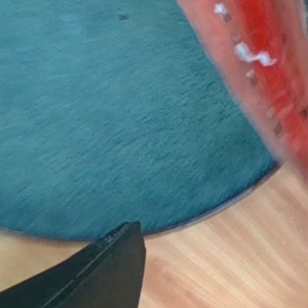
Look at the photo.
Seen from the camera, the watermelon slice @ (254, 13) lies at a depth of 14.9 centimetres.
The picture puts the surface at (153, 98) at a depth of 21.6 centimetres.
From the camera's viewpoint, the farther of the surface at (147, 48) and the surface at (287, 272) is the surface at (287, 272).
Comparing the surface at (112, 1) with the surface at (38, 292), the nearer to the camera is the surface at (38, 292).
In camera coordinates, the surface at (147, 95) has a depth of 21.6 centimetres.
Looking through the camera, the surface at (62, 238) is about 22.5 centimetres away.
